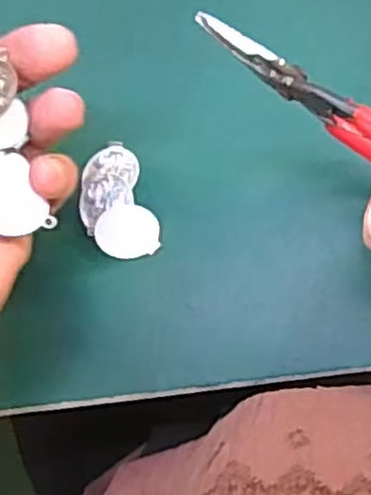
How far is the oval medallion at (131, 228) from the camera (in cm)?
28.9
